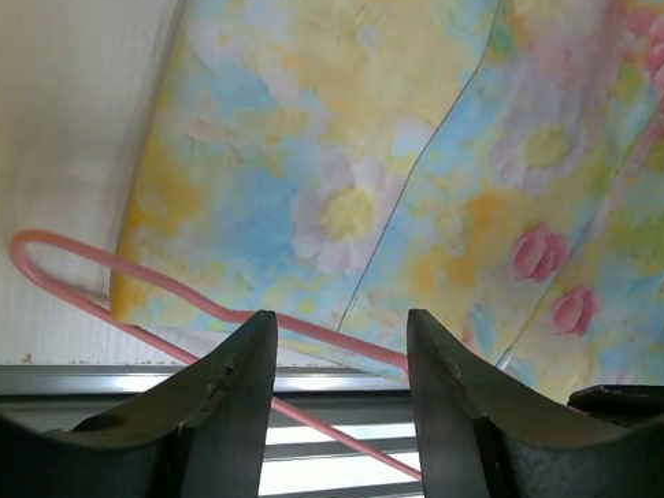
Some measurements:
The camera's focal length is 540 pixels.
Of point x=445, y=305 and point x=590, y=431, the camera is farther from point x=445, y=305.
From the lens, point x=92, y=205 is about 182 millimetres away.
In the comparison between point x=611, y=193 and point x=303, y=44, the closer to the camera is point x=303, y=44.
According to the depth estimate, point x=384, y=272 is 228 millimetres from the camera.
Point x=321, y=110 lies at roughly 195 millimetres from the camera.
